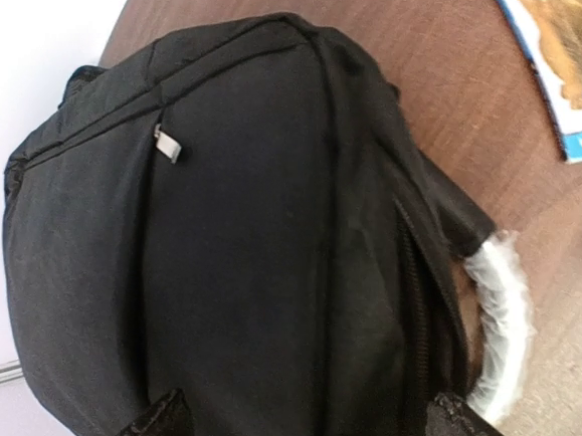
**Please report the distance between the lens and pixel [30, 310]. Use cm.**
20.3cm

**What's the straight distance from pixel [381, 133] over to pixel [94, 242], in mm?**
153mm

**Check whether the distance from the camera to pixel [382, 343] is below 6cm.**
no

